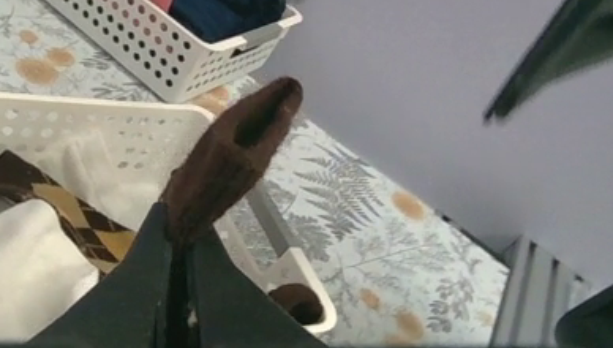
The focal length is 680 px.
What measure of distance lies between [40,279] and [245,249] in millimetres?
157

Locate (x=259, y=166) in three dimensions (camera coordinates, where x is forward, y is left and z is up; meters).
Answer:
(0.121, 0.009, 0.001)

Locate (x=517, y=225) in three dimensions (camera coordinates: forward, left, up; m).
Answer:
(0.849, -0.241, -0.058)

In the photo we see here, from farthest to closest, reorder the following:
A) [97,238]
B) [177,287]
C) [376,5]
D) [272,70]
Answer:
[272,70]
[376,5]
[97,238]
[177,287]

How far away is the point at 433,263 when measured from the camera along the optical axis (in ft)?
2.321

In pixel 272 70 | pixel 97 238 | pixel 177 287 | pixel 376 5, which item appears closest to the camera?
pixel 177 287

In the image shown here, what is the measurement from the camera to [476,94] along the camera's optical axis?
80.5 centimetres

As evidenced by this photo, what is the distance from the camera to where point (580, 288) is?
82.5 centimetres

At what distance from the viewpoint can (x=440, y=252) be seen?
28.71 inches

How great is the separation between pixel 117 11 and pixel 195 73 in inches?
4.04

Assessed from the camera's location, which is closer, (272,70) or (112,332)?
(112,332)

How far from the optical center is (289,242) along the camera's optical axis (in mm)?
473

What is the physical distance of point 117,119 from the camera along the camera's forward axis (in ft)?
1.608

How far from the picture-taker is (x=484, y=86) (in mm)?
799

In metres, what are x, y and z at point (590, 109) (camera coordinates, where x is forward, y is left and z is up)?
(0.771, -0.294, 0.069)

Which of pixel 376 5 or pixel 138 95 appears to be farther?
pixel 376 5

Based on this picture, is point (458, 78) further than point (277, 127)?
Yes

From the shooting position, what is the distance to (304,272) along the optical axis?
1.503 ft

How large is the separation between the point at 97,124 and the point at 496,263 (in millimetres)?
473

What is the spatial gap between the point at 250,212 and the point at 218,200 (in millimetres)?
385

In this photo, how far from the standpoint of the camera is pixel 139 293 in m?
0.094

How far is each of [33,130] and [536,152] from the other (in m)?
0.566

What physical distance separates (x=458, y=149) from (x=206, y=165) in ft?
2.441
